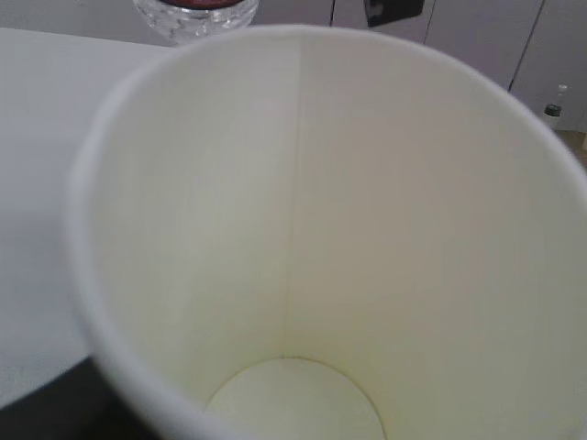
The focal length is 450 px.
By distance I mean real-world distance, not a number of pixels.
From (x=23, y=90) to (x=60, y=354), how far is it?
0.904 ft

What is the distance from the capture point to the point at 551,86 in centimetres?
118.0

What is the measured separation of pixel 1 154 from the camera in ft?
0.986

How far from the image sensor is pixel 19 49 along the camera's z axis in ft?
1.469

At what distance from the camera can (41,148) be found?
31.1 cm

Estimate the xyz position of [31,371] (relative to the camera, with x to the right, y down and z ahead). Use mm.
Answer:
(-105, 67, 182)

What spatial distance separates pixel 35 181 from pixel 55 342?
0.418 ft

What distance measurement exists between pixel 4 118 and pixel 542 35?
1.171 metres

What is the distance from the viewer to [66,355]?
0.189 metres

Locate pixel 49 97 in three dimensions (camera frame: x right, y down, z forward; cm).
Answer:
(-19.9, -8.8, 37.1)

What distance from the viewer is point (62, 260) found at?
23.1 centimetres

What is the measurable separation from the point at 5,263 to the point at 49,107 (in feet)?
0.580

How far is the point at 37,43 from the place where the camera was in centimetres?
46.4

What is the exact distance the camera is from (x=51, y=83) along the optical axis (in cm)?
39.2

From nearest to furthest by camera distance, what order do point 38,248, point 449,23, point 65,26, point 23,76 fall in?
1. point 38,248
2. point 23,76
3. point 65,26
4. point 449,23

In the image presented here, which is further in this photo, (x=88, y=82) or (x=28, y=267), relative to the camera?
(x=88, y=82)

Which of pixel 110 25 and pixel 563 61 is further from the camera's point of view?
pixel 563 61

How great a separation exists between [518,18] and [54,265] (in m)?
1.170

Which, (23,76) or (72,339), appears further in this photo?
(23,76)

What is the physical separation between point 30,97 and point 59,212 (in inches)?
6.37

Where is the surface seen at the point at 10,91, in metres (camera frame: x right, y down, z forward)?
(-0.233, -0.094, 0.375)

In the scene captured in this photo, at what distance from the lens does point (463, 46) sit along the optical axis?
1124 mm

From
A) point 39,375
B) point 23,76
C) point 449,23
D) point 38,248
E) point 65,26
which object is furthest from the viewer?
point 449,23
